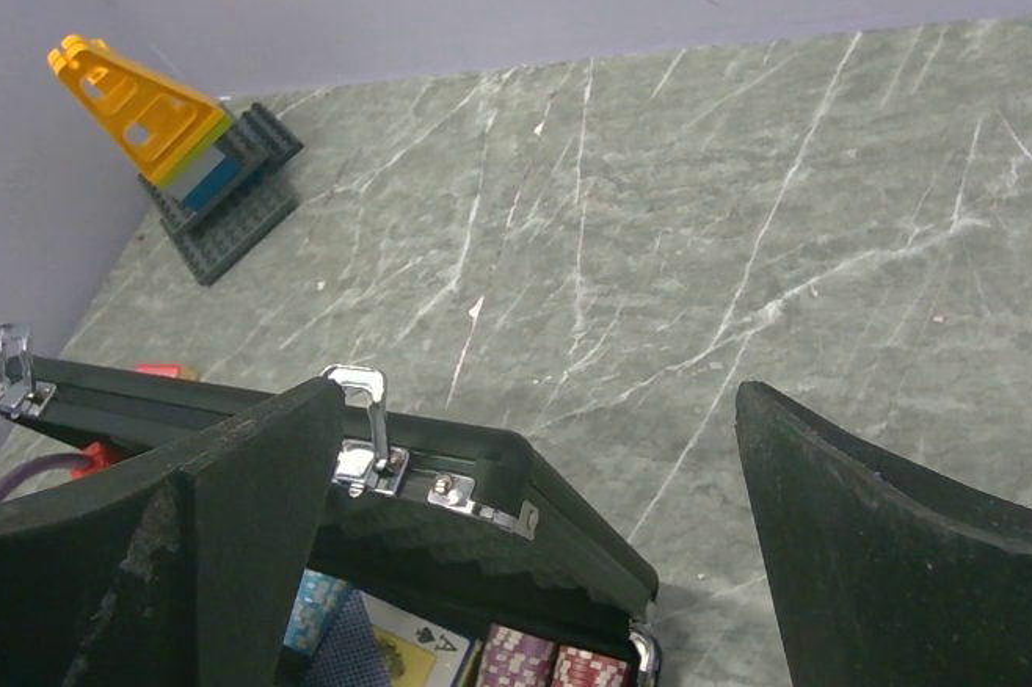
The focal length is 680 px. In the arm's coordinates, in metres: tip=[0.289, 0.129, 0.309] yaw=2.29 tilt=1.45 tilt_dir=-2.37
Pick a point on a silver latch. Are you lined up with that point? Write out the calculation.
Silver latch: at (14, 396)
Where the gripper would land if lowered vertically: (741, 609)
Error right in the picture ≈ -0.272 m
Error up in the picture ≈ 0.063 m
Picture right, in the arm's axes = (cos(yaw), sin(yaw)) = (cos(2.29), sin(2.29)) = (-0.659, 0.752)
Picture up, in the arm's axes = (-sin(yaw), cos(yaw)) = (-0.752, -0.659)
Move = error right × picture right + error up × picture up = -0.272 × (-0.659, 0.752) + 0.063 × (-0.752, -0.659) = (0.132, -0.246) m
New position = tip + move = (0.289, 0.129) + (0.132, -0.246) = (0.421, -0.117) m
Length of the move = √(0.132² + (-0.246)²) = 0.279 m
Lined up (within 0.02 m)? 0.279 ≥ 0.02, so no
